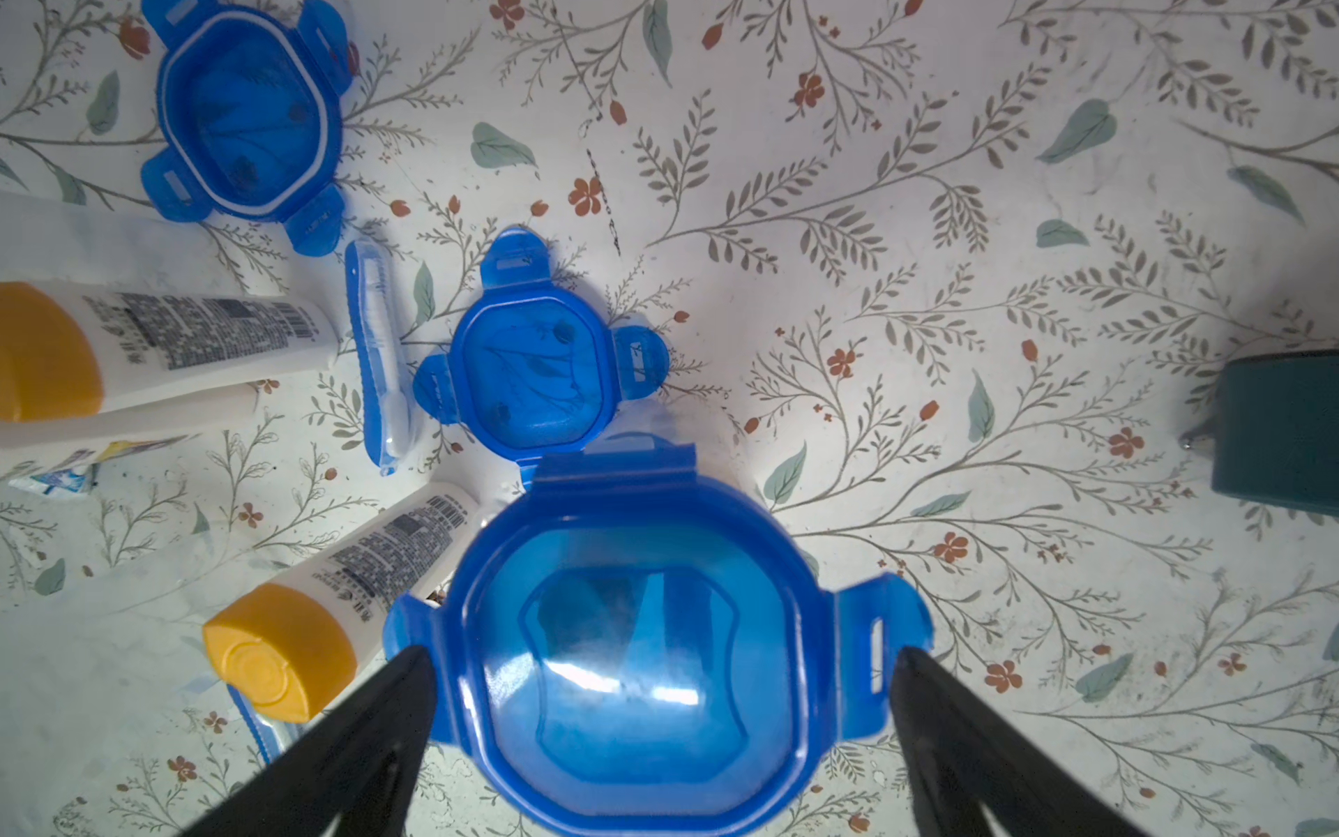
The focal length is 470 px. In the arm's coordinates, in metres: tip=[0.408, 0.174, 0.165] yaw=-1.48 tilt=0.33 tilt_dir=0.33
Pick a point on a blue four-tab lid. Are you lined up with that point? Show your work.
Blue four-tab lid: at (537, 373)
Spot straight below the gripper: (690, 470)
Gap right in the image ≈ -0.078 m
Gap up in the image ≈ 0.046 m
Image right, in the arm's axes = (cos(yaw), sin(yaw)) = (cos(-1.48), sin(-1.48)) = (0.091, -0.996)
Image up, in the arm's axes = (-sin(yaw), cos(yaw)) = (0.996, 0.091)
Move = gap right × image right + gap up × image up = -0.078 × (0.091, -0.996) + 0.046 × (0.996, 0.091) = (0.039, 0.082) m
New position = tip + move = (0.408, 0.174) + (0.039, 0.082) = (0.447, 0.256) m
Distance to move = √(0.039² + 0.082²) = 0.091 m
Lined up (within 0.02 m)? 0.091 ≥ 0.02, so no
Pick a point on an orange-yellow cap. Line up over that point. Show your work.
Orange-yellow cap: at (276, 643)
Spot straight below the gripper: (690, 470)
Gap right in the image ≈ -0.120 m
Gap up in the image ≈ -0.021 m
Image right, in the arm's axes = (cos(yaw), sin(yaw)) = (cos(-1.48), sin(-1.48)) = (0.091, -0.996)
Image up, in the arm's axes = (-sin(yaw), cos(yaw)) = (0.996, 0.091)
Move = gap right × image right + gap up × image up = -0.120 × (0.091, -0.996) + (-0.021) × (0.996, 0.091) = (-0.032, 0.118) m
New position = tip + move = (0.408, 0.174) + (-0.032, 0.118) = (0.376, 0.292) m
Distance to move = √((-0.032)² + 0.118²) = 0.122 m
Already lined up (within 0.02 m)? 0.122 ≥ 0.02, so no
